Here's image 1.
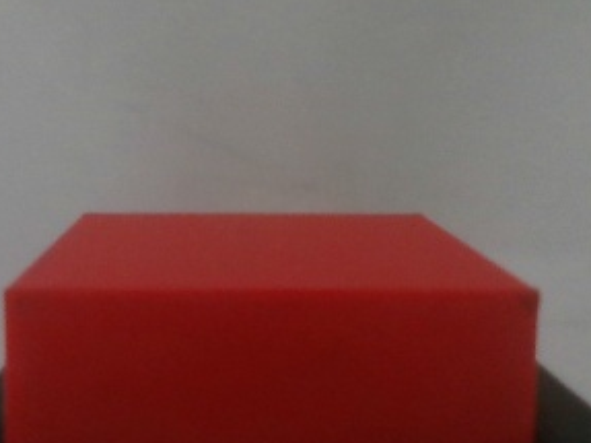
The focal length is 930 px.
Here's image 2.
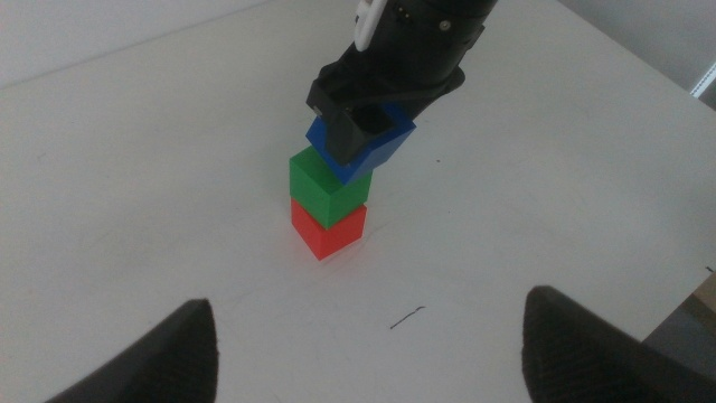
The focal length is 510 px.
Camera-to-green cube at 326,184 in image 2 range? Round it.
roughly 0.41 m
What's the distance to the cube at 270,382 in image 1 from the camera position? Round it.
roughly 0.09 m
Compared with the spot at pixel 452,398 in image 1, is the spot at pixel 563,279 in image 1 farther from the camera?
yes
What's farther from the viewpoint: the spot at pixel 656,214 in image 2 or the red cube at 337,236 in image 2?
the spot at pixel 656,214 in image 2
